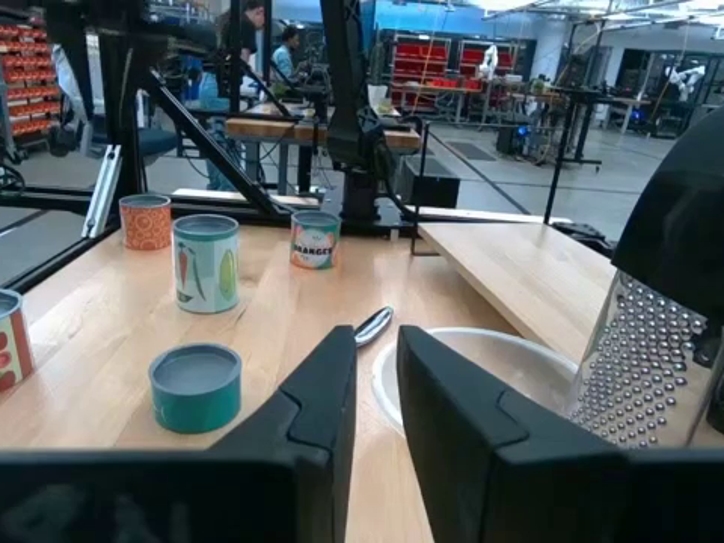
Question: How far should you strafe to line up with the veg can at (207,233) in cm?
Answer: 13.2 cm to the left

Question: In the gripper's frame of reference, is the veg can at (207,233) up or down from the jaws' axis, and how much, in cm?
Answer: 7.5 cm down

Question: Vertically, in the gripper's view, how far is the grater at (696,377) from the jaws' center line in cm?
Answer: 3.9 cm down

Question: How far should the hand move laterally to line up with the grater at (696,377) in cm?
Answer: 11.7 cm to the right

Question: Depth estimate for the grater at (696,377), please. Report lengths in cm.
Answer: 17.0 cm

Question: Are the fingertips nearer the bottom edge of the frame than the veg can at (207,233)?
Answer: yes

